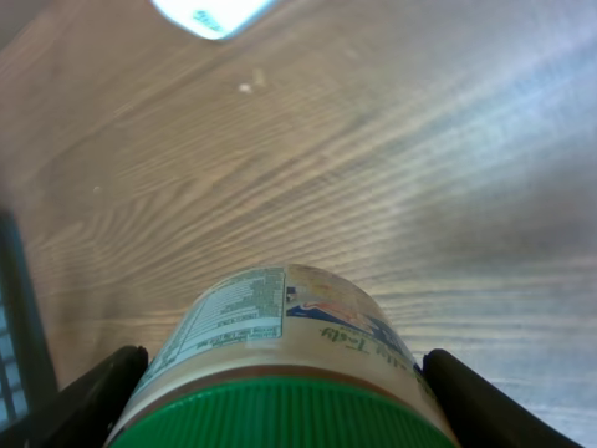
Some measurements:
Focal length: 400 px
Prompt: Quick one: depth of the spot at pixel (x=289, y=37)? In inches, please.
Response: approx. 12.2 inches

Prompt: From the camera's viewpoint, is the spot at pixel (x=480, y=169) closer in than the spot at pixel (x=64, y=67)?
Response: yes

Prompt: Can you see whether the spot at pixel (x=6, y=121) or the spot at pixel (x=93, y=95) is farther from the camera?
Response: the spot at pixel (x=6, y=121)

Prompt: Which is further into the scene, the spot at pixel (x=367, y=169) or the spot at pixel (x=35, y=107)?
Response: the spot at pixel (x=35, y=107)

